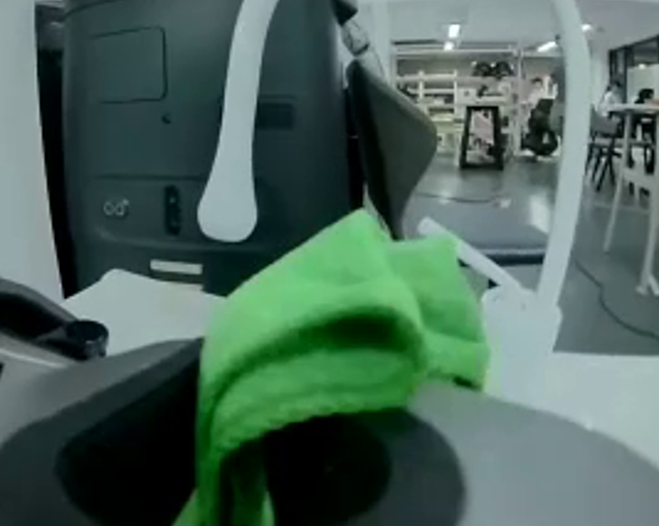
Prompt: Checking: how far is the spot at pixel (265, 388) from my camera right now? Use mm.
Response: Somewhere near 81 millimetres.

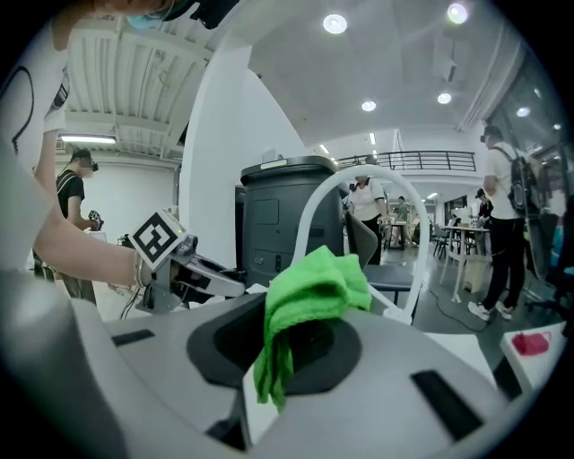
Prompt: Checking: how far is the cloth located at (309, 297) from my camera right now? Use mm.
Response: Somewhere near 74 millimetres.

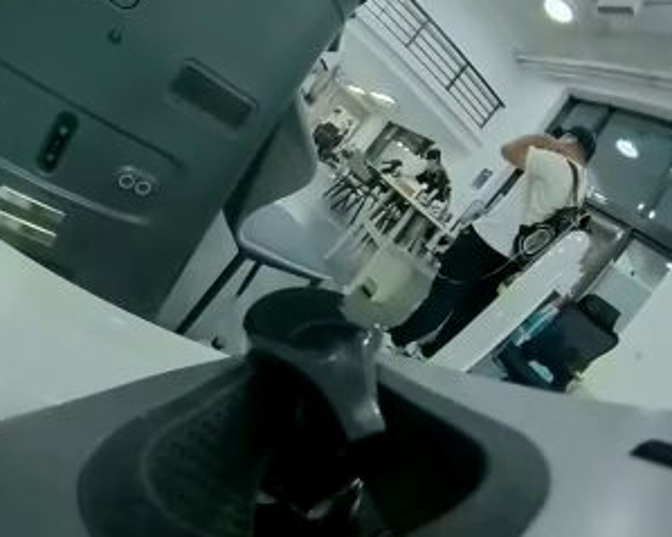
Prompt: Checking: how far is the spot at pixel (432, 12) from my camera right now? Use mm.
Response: Somewhere near 4546 millimetres.

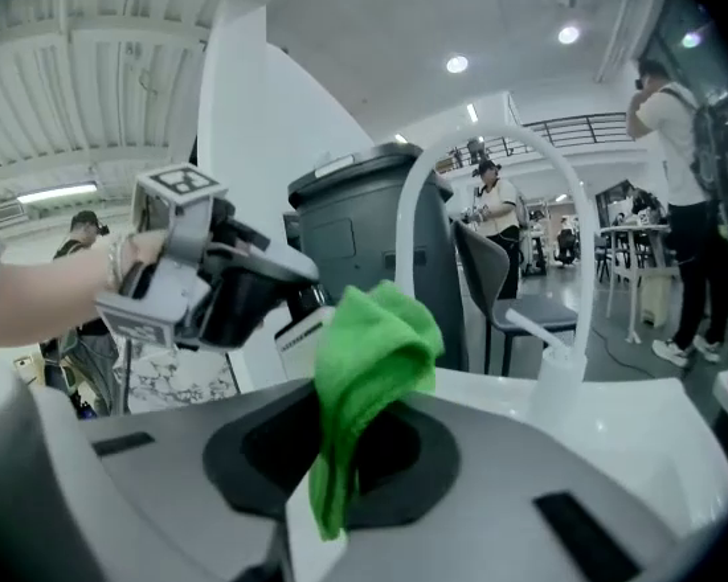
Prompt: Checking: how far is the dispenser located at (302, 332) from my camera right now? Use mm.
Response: Somewhere near 171 millimetres.

